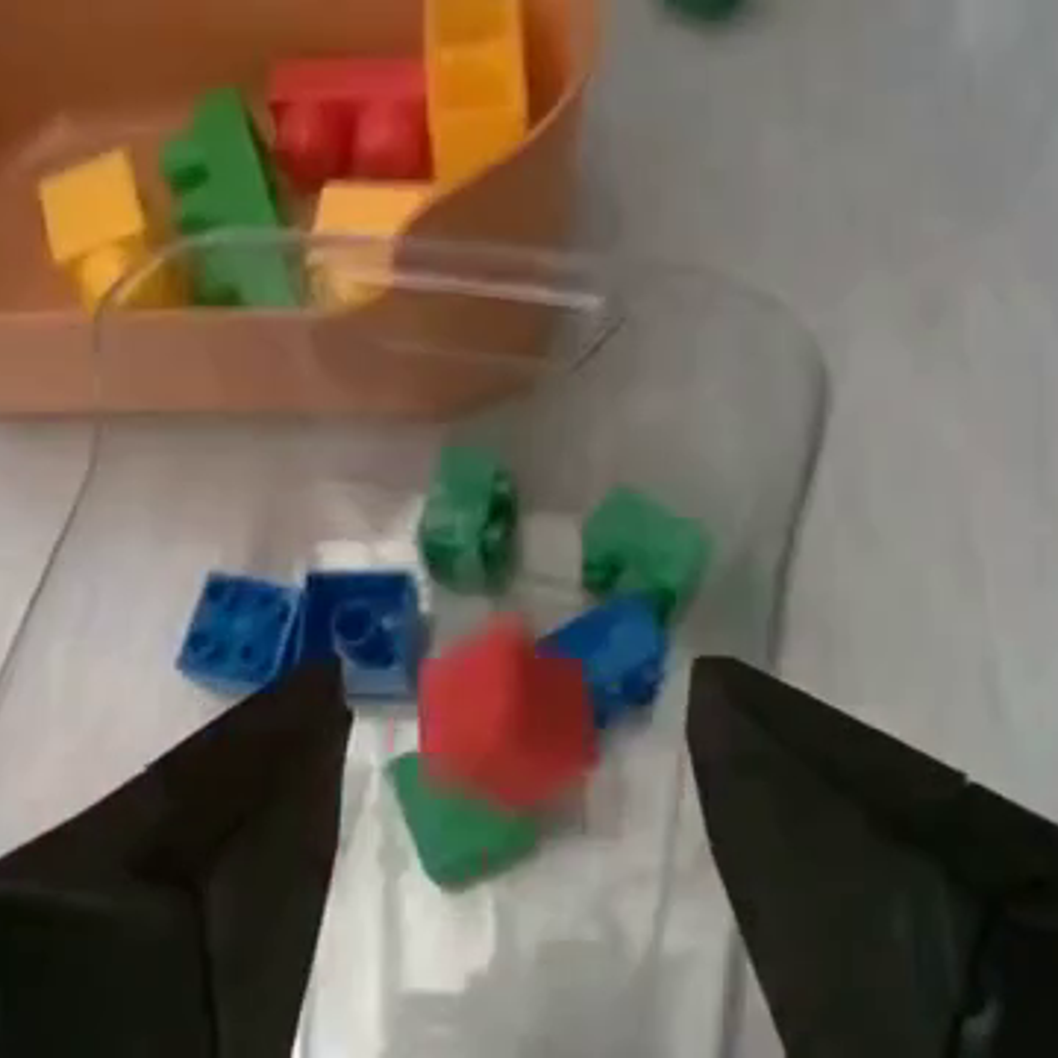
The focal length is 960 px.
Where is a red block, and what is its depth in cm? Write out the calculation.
Location: (506, 730)
Edge pixels: (482, 629), (524, 810)
Apparent size = √((524 - 482)² + (810 - 629)²) = 186 px
Real size ≈ 4.8 cm
Distance from the camera = focal length × real size / apparent size = 960 × 4.8 / 186 = 24.8 cm
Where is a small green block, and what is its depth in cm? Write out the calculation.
Location: (474, 839)
Edge pixels: (427, 867), (466, 798)
Apparent size = √((466 - 427)² + (867 - 798)²) = 79 px
Real size ≈ 2.1 cm
Distance from the camera = focal length × real size / apparent size = 960 × 2.1 / 79 = 25.5 cm
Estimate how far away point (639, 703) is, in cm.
26.5
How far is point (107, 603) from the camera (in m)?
0.32
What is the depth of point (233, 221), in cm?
35.0
